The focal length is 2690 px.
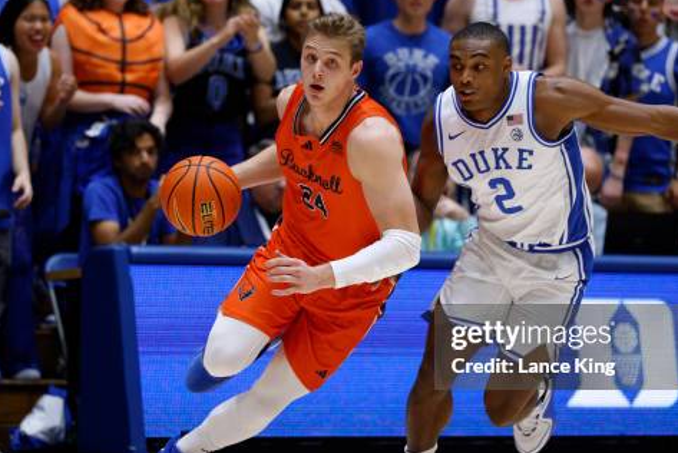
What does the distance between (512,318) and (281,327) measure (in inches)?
45.7

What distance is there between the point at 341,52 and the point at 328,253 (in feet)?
2.81

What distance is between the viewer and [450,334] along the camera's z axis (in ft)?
37.4

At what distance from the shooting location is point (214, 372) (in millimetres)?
10870

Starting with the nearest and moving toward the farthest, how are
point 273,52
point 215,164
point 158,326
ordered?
point 215,164 → point 158,326 → point 273,52

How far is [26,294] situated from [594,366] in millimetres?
3359

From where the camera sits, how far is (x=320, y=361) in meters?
11.0

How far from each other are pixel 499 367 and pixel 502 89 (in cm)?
133

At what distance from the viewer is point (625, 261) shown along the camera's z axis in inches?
603

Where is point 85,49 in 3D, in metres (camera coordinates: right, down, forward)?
(-1.53, -1.07, 16.26)

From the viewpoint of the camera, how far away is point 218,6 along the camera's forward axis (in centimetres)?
1674

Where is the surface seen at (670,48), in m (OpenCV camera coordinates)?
(2.28, -1.23, 18.55)

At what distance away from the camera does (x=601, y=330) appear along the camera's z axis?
15.0 meters

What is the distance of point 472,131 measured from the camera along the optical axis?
445 inches

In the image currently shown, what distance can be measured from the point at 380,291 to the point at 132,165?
470 cm

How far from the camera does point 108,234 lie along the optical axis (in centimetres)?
1534

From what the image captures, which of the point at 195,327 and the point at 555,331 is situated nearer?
the point at 555,331

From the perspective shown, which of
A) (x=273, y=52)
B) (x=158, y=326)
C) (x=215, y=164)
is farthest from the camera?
(x=273, y=52)

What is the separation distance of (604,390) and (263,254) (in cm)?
435

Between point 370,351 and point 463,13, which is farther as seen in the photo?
point 463,13

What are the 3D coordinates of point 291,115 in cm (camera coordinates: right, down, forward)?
(-20, -46, 1117)

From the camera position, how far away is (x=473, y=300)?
11521 mm

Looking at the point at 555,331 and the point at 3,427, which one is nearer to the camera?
the point at 555,331
